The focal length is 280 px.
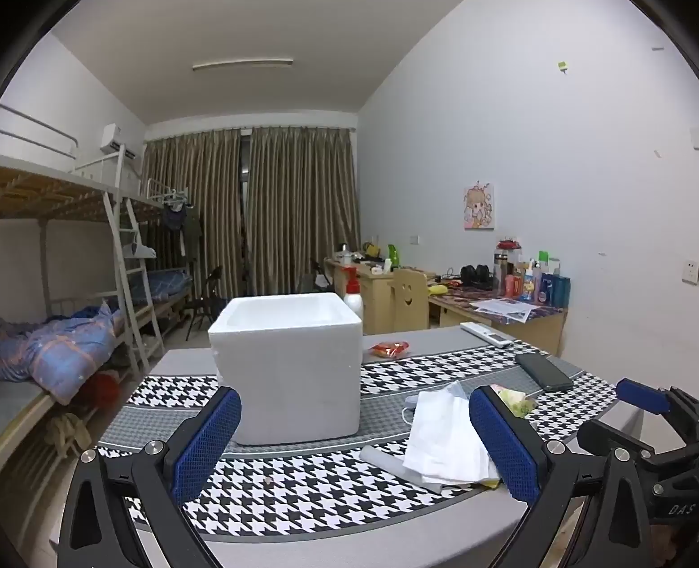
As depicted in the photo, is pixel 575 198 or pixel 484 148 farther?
pixel 484 148

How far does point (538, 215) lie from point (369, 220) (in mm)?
2662

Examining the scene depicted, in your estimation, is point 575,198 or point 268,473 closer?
point 268,473

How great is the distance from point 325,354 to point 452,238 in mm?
1900

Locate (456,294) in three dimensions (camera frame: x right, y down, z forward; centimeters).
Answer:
(52.3, 4.4, 129.1)

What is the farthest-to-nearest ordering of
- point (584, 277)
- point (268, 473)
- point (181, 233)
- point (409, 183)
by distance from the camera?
point (181, 233)
point (409, 183)
point (584, 277)
point (268, 473)

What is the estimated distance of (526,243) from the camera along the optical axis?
4.240 feet

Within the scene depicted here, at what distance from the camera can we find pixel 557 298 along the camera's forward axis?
3.436 feet

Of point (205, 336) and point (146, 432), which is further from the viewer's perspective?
point (205, 336)

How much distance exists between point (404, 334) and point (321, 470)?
52.0 cm

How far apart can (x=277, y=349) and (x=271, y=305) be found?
0.538ft

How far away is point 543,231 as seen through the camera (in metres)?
1.165

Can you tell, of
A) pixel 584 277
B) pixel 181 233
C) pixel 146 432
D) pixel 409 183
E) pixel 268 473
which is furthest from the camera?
pixel 181 233

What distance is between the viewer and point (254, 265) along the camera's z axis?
3.771 m

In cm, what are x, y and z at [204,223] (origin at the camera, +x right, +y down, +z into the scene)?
(-204.8, -89.8, 348.9)

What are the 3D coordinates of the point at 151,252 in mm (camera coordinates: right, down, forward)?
(-1492, -269, 1691)

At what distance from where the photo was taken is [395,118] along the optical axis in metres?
2.668

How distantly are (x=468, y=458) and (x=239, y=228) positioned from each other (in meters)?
3.950

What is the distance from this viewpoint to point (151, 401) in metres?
0.361

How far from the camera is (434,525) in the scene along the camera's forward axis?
0.177m

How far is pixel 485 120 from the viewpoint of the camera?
1.438m

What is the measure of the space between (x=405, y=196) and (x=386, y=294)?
1162 mm

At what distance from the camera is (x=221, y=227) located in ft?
11.723
